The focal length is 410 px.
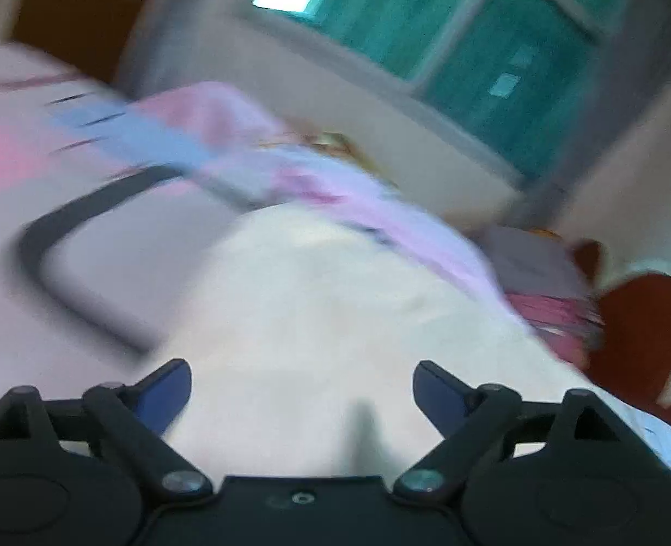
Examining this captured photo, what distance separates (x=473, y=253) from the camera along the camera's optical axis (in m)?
0.854

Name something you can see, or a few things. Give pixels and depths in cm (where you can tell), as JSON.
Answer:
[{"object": "red-and-cream headboard", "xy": [641, 324], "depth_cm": 127.9}, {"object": "large white garment", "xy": [314, 313]}]

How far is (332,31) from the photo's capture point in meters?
1.520

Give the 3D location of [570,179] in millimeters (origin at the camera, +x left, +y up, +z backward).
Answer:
(-1131, 444, -1674)

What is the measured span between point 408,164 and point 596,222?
1065 mm

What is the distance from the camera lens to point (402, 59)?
1.584 m

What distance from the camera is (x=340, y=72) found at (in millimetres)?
1573

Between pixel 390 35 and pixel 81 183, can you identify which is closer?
pixel 81 183

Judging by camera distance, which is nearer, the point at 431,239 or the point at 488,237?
the point at 431,239

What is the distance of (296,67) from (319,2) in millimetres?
325

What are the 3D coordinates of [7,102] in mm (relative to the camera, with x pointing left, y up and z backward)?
(322, 170, -274)

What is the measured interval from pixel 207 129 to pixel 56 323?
2.462 feet

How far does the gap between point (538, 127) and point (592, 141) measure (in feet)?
0.919

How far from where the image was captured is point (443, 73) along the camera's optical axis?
63.16 inches

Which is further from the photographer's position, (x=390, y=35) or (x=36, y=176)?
(x=390, y=35)

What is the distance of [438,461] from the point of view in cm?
6.8

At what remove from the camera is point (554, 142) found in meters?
1.678

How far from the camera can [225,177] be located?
434 mm
